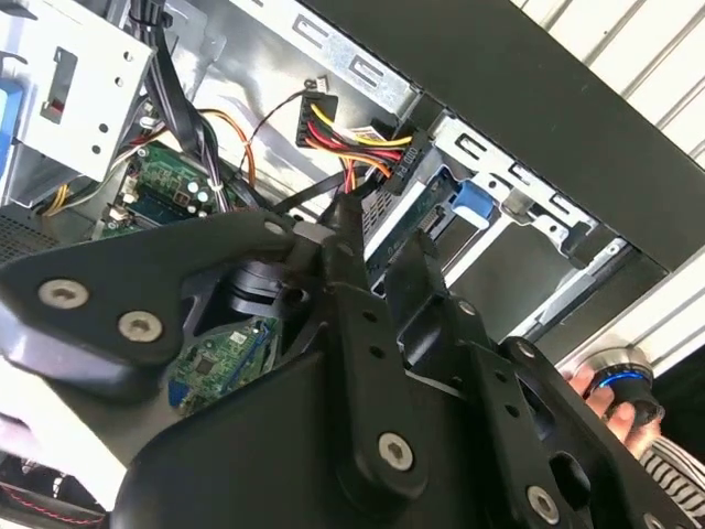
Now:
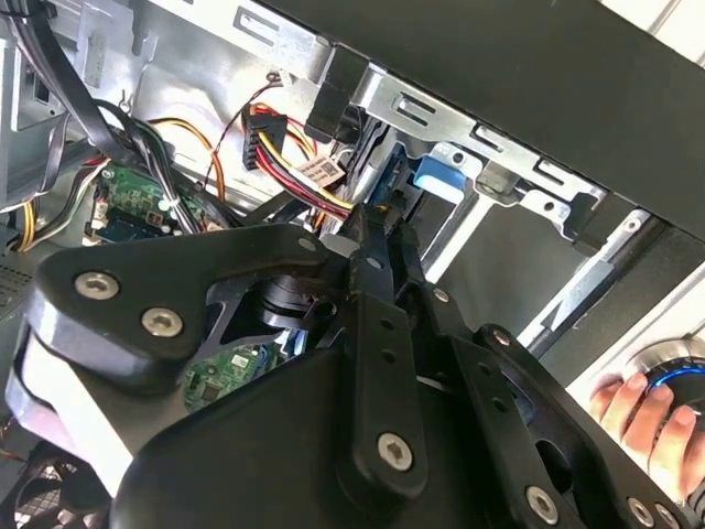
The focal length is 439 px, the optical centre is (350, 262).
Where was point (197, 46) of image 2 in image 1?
[247, 48]
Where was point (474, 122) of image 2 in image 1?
[513, 162]
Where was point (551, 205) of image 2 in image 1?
[554, 228]
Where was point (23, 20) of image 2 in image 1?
[148, 28]
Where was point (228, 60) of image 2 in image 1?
[270, 62]
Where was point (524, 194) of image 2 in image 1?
[535, 217]
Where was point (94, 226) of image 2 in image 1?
[125, 199]
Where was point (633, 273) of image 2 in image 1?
[610, 285]
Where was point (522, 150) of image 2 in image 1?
[544, 186]
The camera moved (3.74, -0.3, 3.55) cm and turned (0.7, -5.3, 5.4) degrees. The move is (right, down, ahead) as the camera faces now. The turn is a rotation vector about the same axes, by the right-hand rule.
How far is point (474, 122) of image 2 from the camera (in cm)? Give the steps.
Same point in image 1: (513, 162)
Lens distortion: small
Corrected for the turn = (513, 162) rotated by (-0.7, 5.3, -5.4) degrees = (550, 146)
Disparity in x = 550 - 474 = 76 px
Pixels from centre = 550 - 350 = 200 px
Depth = (focal length × move right - pixels from centre × move ahead) / disparity = (439 × 3.74 - 200 × 3.55) / 76 = (1641.86 - 710) / 76 = 931.86 / 76 = 12.3 cm
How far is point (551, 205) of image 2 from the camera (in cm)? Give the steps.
Same point in image 1: (554, 228)
Lens distortion: small
Corrected for the turn = (554, 228) rotated by (-0.7, 5.3, -5.4) degrees = (601, 210)
Disparity in x = 601 - 551 = 50 px
Pixels from centre = 601 - 350 = 251 px
Depth = (focal length × move right - pixels from centre × move ahead) / disparity = (439 × 3.74 - 251 × 3.55) / 50 = (1641.86 - 891.05) / 50 = 750.81 / 50 = 15.0 cm
